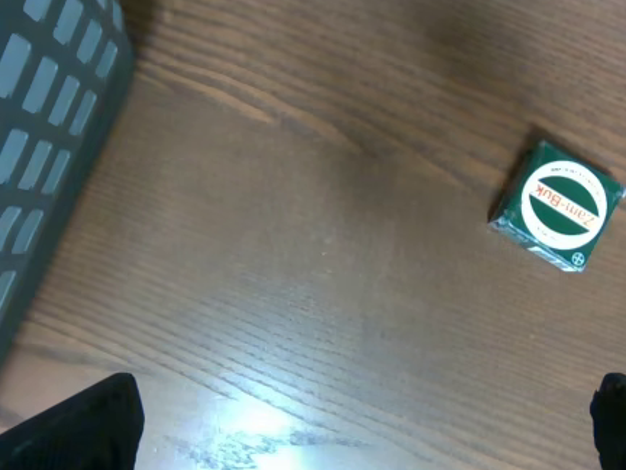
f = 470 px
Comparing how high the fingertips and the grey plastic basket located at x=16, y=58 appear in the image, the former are lower.
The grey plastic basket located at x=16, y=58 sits 8.2 inches from the gripper's fingertips.
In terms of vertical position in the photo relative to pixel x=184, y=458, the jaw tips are further up.
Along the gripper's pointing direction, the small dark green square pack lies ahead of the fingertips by 8.2 inches.
